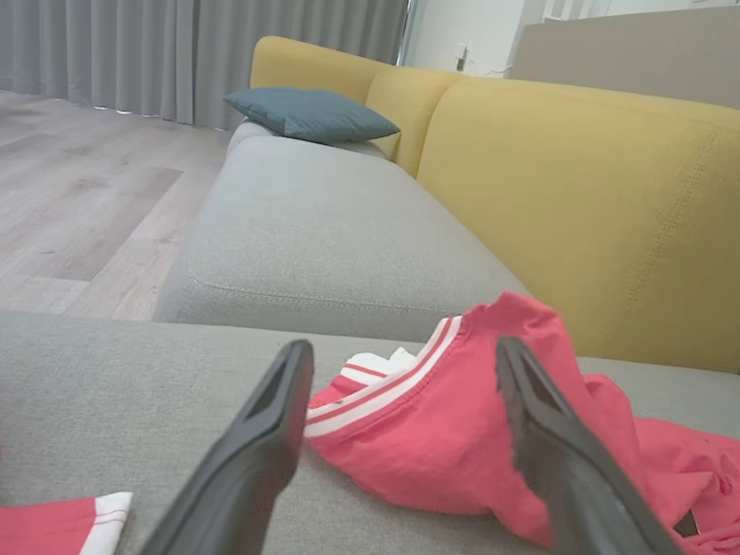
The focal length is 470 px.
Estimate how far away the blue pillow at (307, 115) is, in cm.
168.8
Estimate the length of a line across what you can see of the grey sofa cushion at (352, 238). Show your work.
Physical size ~ 50.6 cm
Edges: (193, 227), (487, 249)
Size in pixels = sqrt((487 - 193)**2 + (249 - 227)**2) = 295 px
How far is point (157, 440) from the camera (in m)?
0.269
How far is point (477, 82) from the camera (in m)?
1.338
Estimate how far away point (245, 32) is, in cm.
309.5
